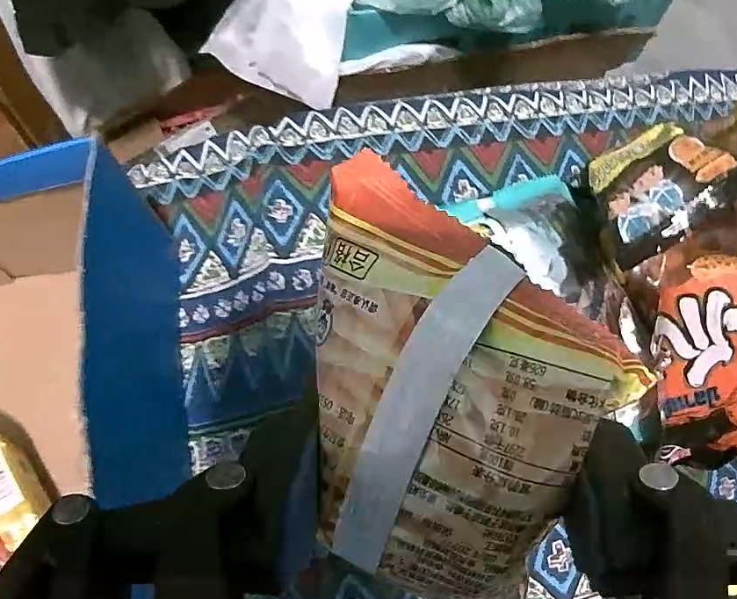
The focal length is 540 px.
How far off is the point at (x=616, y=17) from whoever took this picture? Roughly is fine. The depth at the point at (x=616, y=17) is 43cm.
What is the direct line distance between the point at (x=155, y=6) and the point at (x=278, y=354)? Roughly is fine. The 3D distance between the point at (x=155, y=6) and the point at (x=278, y=354) comes to 38cm.
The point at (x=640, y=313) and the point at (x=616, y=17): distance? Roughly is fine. The real-world distance between the point at (x=640, y=313) and the point at (x=616, y=17) is approximately 33cm.
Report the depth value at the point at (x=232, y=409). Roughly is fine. The estimated depth of the point at (x=232, y=409) from the camera is 27cm.
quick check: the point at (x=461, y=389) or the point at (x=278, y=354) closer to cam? Out of the point at (x=461, y=389) and the point at (x=278, y=354), closest to the camera is the point at (x=461, y=389).
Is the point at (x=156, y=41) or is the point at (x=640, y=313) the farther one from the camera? Comparing the point at (x=156, y=41) with the point at (x=640, y=313), the object at greater depth is the point at (x=156, y=41).
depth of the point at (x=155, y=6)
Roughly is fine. The point at (x=155, y=6) has a depth from the camera of 44cm.
